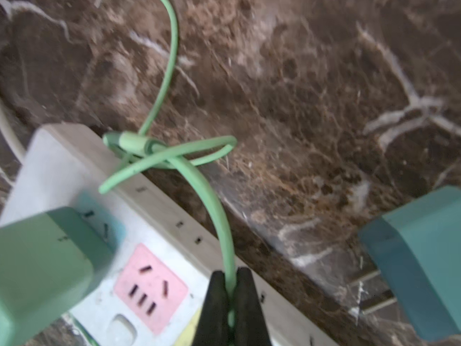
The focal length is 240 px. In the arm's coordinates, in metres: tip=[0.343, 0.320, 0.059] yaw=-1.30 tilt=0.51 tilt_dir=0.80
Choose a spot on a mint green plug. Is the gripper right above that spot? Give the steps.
Mint green plug: pixel (19, 275)
Spot straight below the gripper: (253, 240)
Gap right in the image ≈ -0.078 m
Gap up in the image ≈ 0.005 m (measured parallel to the ground, though from here the point appears below the landing spot)
Image right, in the arm's axes = (cos(yaw), sin(yaw)) = (cos(-1.30), sin(-1.30)) = (0.267, -0.964)
Image up, in the arm's axes = (-sin(yaw), cos(yaw)) = (0.964, 0.267)
Move = gap right · image right + gap up · image up = -0.078 · (0.267, -0.964) + 0.005 · (0.964, 0.267) = (-0.016, 0.077) m
New position = tip + move = (0.343, 0.320) + (-0.016, 0.077) = (0.327, 0.397) m
Length of the move = √((-0.016)² + 0.077²) = 0.079 m
Lined up (within 0.02 m)? 0.079 ≥ 0.02, so no
